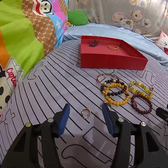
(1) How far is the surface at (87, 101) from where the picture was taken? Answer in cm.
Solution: roughly 16.2cm
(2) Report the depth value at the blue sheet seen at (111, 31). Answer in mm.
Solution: roughly 643mm
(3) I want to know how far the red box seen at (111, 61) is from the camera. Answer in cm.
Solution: roughly 21.8cm
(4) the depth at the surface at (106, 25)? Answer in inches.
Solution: roughly 35.1in
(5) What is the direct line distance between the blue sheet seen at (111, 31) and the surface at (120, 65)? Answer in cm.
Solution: roughly 65.6cm
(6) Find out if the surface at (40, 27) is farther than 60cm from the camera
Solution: no
